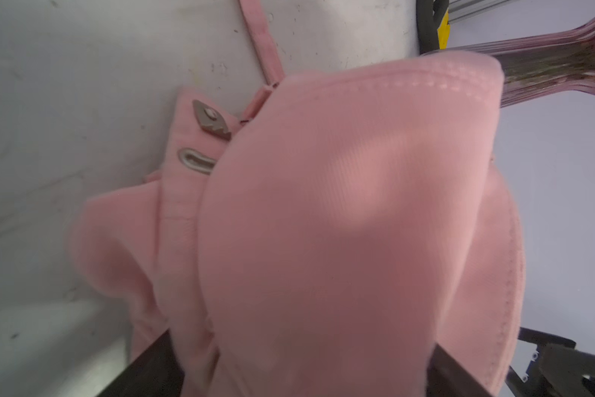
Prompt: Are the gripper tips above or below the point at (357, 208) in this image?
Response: below

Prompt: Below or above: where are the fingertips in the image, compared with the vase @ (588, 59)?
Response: below

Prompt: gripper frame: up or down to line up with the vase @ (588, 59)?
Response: up

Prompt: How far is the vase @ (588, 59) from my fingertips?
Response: 402 mm

